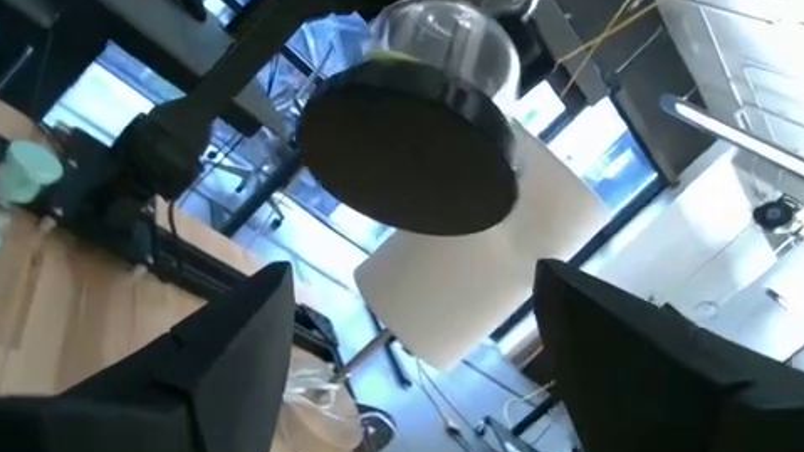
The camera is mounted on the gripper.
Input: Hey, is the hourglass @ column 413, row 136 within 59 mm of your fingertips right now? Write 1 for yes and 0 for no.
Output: 1
